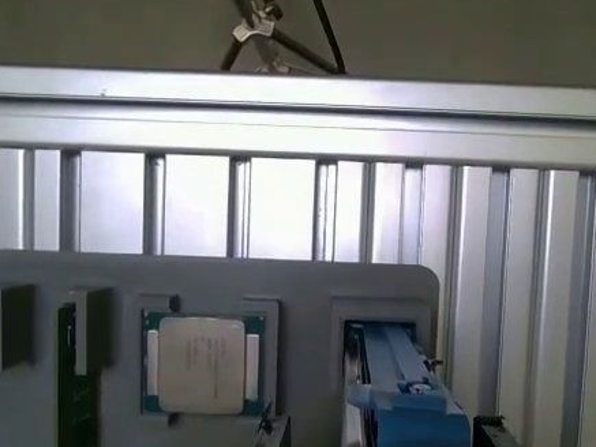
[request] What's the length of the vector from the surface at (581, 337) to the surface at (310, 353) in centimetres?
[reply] 12.7 cm
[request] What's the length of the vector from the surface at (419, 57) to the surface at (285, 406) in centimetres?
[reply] 91.4 cm
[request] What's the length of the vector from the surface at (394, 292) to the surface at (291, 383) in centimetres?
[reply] 6.2 cm
